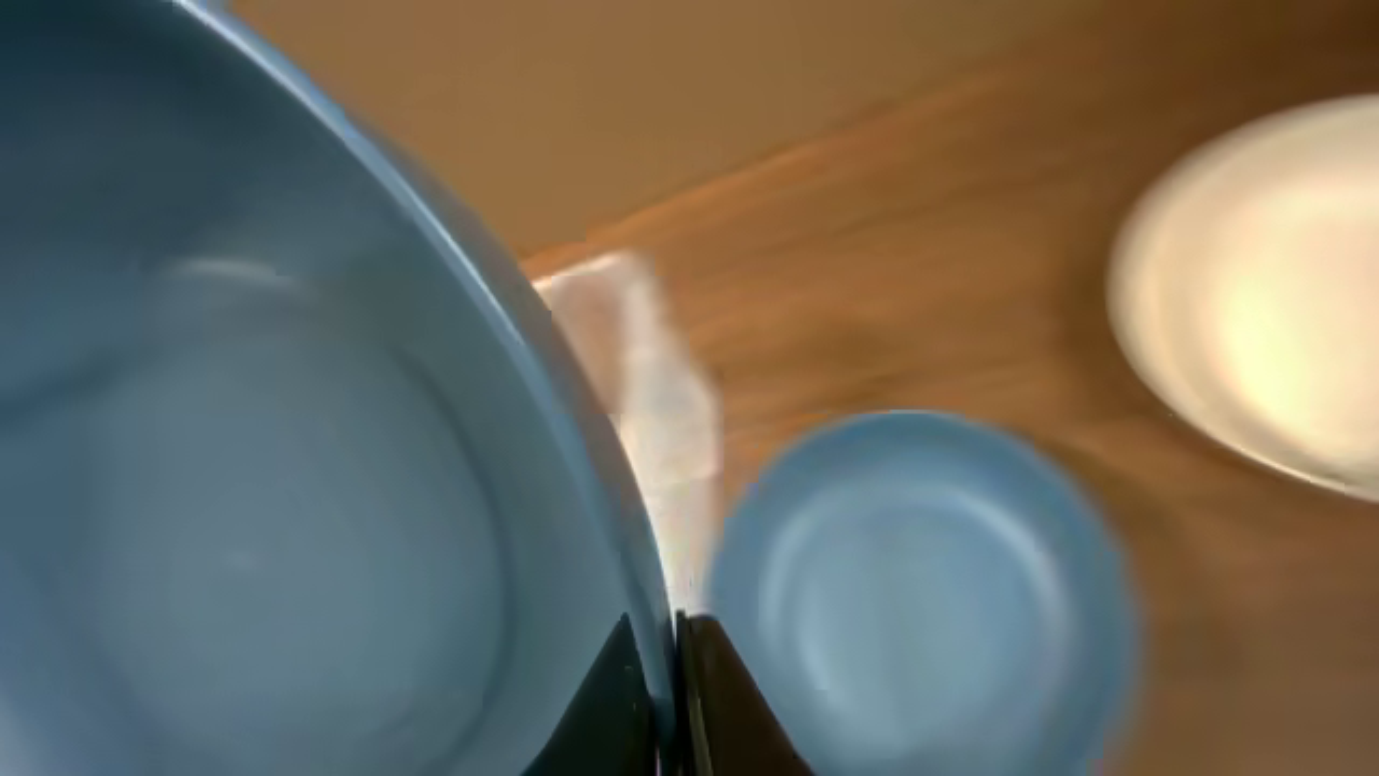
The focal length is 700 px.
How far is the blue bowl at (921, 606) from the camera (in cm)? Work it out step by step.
True span ≈ 20.1 cm
Edge pixels: (712, 593), (1130, 593)
Apparent span = 1130 − 712 = 418 px
Distance from the camera = focal length × true span ÷ apparent span = 700 × 20.1 ÷ 418 = 33.7 cm
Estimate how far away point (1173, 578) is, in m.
0.33
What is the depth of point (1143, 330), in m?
0.36
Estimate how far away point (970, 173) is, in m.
0.47
